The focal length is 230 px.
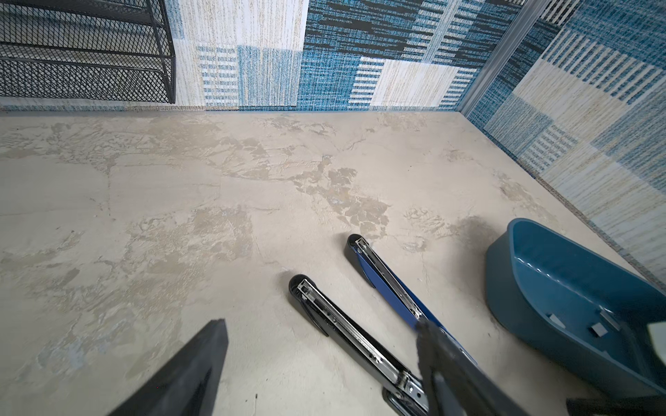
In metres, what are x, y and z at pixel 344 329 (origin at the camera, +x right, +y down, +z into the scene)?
(0.026, 0.124, 0.240)

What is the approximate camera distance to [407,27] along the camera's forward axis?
524 millimetres

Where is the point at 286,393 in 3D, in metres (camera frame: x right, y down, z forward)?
(-0.031, 0.170, 0.220)

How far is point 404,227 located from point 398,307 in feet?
0.45

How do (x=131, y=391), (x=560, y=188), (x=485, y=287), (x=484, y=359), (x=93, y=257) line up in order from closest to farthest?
(x=131, y=391), (x=93, y=257), (x=484, y=359), (x=485, y=287), (x=560, y=188)

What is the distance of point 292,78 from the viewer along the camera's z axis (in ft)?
1.67

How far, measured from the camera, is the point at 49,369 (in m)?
0.20

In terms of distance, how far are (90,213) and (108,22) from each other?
0.900 ft

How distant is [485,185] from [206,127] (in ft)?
1.91

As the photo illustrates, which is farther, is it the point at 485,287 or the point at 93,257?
the point at 485,287

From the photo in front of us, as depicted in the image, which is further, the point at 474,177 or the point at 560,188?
the point at 560,188

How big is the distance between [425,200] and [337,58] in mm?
343

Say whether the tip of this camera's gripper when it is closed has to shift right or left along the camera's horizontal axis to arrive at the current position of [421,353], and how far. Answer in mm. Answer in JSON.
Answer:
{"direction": "right", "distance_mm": 42}

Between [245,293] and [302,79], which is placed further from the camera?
[302,79]

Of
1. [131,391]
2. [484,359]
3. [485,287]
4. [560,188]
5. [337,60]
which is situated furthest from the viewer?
[560,188]

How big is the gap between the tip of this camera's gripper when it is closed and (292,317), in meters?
0.18

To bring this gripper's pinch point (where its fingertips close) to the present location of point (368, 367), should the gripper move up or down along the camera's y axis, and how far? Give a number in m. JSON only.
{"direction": "down", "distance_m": 0.105}

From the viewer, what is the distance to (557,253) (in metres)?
0.36

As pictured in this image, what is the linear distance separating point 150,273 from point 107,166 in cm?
18.2

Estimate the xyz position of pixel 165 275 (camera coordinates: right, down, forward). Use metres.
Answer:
(-0.171, 0.078, 0.260)

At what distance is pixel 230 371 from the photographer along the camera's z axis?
22.1 centimetres

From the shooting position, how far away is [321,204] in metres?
0.37

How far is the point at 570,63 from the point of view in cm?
53.5

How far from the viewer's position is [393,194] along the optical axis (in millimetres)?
424

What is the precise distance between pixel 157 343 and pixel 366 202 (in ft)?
1.04

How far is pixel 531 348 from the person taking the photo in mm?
301

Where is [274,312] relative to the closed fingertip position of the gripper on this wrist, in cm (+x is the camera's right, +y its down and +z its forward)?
(-5.0, 6.6, 16.6)
